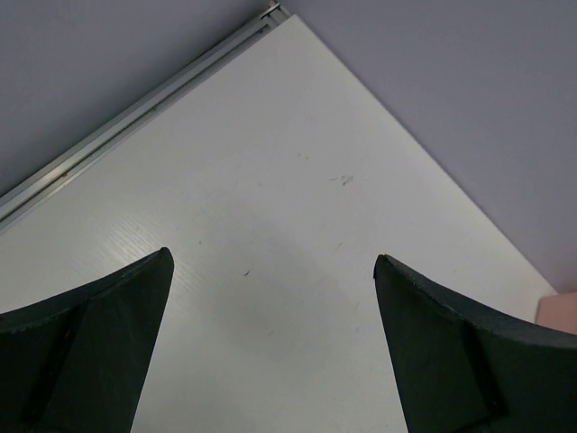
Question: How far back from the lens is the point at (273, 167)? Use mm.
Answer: 499 mm

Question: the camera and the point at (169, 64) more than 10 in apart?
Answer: yes

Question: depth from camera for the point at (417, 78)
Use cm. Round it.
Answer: 54 cm

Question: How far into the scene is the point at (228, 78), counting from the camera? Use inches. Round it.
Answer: 20 in

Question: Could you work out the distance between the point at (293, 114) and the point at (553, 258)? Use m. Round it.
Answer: 0.54 m

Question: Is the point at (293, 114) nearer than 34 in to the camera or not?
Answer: yes

